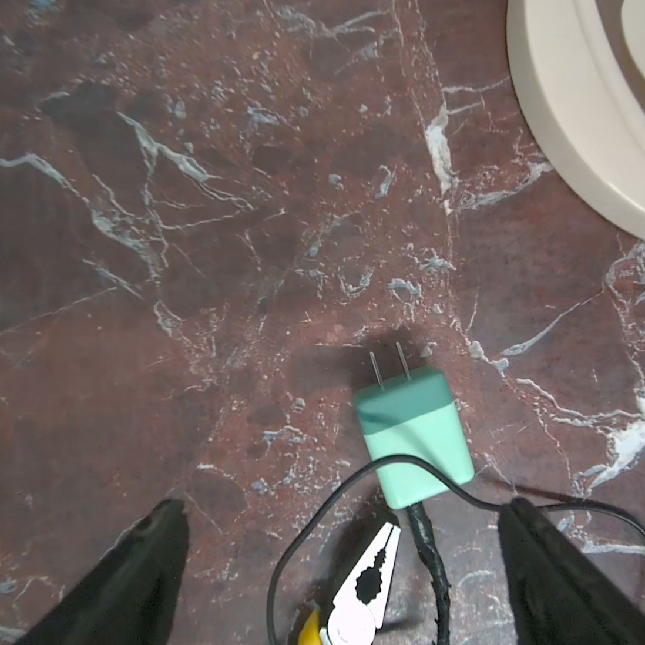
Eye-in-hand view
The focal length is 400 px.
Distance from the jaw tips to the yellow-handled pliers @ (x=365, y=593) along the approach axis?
0.035 meters.
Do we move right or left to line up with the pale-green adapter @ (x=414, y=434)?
Right.
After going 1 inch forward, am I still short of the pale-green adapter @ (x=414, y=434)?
Yes.
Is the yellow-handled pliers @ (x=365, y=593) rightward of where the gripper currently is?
Yes.
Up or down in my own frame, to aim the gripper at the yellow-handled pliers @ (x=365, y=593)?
Down.
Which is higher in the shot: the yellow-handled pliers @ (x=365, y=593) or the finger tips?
The finger tips.
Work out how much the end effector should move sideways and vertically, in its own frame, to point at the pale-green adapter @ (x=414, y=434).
0.030 meters right, 0.038 meters down.
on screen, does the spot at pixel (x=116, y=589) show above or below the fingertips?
Below.
